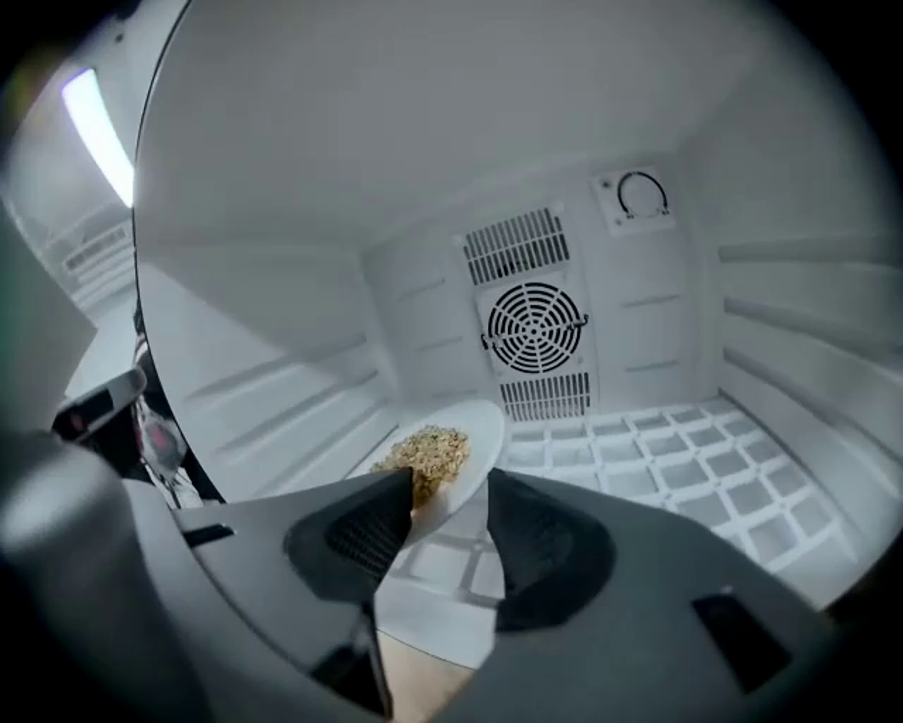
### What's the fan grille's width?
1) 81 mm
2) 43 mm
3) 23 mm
1

